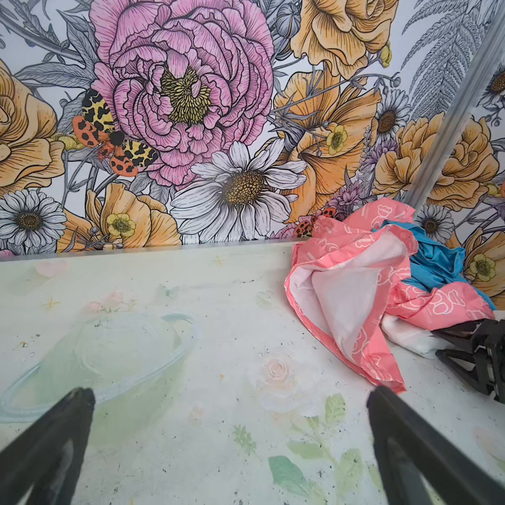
With the gripper as reference, the coral-pink printed cloth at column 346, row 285 sits to the right.
For the fingertips to be even with the coral-pink printed cloth, the arm must advance 334 mm.
